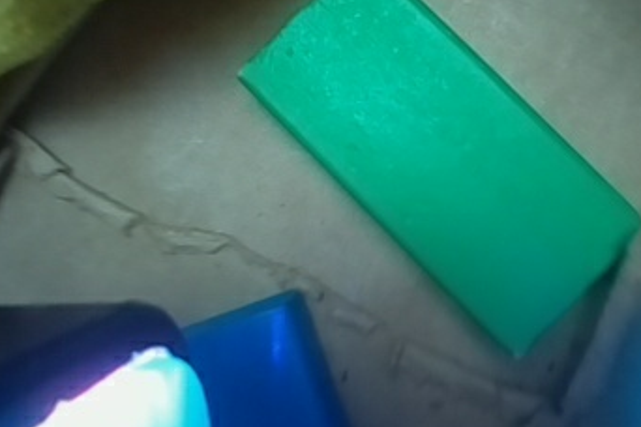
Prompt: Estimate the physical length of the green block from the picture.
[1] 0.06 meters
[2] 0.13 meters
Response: 1

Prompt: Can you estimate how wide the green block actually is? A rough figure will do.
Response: 0.03 meters.

